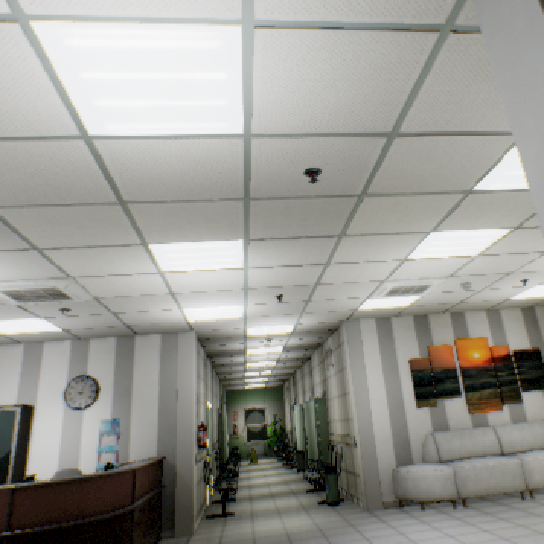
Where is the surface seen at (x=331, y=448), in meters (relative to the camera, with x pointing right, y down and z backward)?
(1.45, 4.00, -12.00)

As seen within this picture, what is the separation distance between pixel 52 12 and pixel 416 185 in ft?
9.70

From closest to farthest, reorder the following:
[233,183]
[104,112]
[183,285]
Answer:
[104,112] → [233,183] → [183,285]

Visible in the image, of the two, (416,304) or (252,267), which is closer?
(252,267)

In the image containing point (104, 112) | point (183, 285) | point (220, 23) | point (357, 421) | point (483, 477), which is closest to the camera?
point (220, 23)

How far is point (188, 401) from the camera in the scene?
31.0ft

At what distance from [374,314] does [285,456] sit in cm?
1271

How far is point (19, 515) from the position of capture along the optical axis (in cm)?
584

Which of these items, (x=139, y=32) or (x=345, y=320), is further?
(x=345, y=320)

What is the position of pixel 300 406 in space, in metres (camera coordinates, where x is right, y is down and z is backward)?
(1.11, 4.52, -17.87)

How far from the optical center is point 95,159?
11.0 ft

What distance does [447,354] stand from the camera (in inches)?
387

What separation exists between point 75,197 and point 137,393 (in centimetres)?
626

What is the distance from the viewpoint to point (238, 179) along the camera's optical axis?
12.3ft

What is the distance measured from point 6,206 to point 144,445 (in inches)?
247

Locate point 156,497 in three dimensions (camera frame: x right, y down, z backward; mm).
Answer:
(-1782, 3487, -8582)

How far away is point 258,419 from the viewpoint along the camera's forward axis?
88.5ft

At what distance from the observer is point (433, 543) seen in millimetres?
6484

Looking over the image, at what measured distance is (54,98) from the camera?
269 cm

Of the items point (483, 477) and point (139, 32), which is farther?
point (483, 477)

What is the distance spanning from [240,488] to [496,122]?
13.5 m

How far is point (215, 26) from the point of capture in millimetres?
2207

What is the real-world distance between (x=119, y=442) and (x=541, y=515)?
6.78 m
